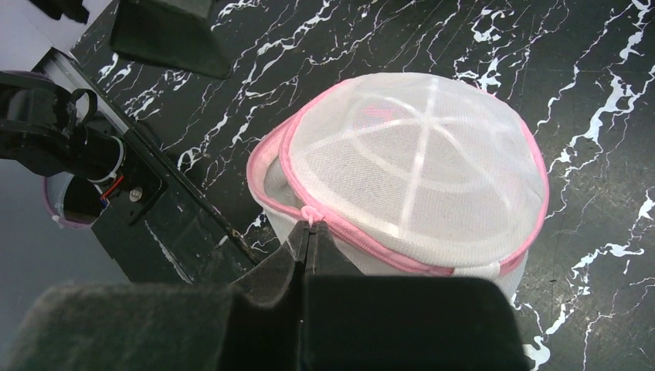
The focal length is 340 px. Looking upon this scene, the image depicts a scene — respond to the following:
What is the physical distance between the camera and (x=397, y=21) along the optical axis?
1.220ft

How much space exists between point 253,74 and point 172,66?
21.0 cm

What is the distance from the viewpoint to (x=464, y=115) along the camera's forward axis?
0.581 feet

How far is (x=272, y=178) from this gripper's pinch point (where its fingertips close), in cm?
4.1

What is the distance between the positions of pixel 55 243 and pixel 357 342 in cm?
55.6

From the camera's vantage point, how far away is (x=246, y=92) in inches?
16.19

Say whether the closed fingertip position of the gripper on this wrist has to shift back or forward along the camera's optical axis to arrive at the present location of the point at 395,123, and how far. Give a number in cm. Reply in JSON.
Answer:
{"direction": "forward", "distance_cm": 2.3}

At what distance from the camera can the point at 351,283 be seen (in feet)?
0.11

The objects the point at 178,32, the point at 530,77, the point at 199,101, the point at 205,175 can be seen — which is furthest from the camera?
the point at 199,101

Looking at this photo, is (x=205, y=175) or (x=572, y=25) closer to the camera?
(x=572, y=25)

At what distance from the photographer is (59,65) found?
1.868ft

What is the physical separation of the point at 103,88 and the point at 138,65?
68mm

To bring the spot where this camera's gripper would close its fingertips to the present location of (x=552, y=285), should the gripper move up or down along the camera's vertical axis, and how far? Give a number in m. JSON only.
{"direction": "down", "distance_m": 0.057}

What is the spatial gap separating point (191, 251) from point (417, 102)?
0.30 metres

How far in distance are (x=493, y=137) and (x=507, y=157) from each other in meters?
0.01

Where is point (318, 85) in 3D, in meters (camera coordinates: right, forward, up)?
(-0.011, 0.380, 0.117)

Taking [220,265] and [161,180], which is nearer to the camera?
[220,265]

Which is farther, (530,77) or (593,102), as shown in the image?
(530,77)

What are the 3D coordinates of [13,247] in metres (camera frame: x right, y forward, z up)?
(-0.444, 0.467, -0.083)

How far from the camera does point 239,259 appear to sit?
1.149ft

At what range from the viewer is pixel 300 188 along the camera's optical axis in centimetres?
15.8

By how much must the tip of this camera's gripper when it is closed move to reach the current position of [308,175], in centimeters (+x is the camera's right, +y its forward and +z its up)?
(-0.1, 1.1, 2.4)

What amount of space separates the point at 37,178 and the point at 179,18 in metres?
0.45

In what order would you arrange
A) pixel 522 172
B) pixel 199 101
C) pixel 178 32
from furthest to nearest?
pixel 199 101 → pixel 178 32 → pixel 522 172

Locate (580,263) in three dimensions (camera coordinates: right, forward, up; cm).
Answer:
(19.3, 25.4, -5.7)

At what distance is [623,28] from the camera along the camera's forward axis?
293 millimetres

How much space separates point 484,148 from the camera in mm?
168
